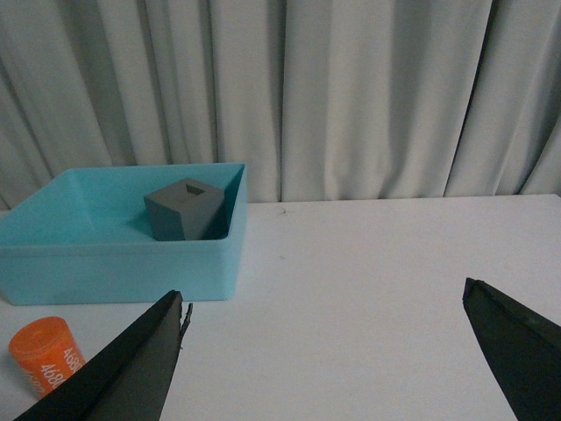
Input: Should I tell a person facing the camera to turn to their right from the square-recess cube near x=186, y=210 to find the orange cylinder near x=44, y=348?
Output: yes
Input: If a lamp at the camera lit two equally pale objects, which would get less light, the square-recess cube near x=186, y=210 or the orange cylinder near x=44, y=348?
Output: the square-recess cube
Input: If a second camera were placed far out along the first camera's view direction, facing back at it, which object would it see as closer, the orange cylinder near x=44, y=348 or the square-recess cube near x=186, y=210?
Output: the square-recess cube
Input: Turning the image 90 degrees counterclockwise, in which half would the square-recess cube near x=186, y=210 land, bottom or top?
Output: bottom
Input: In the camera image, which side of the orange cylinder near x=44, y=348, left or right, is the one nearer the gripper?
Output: right
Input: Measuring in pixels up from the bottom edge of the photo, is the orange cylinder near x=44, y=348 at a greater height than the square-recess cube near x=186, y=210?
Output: no
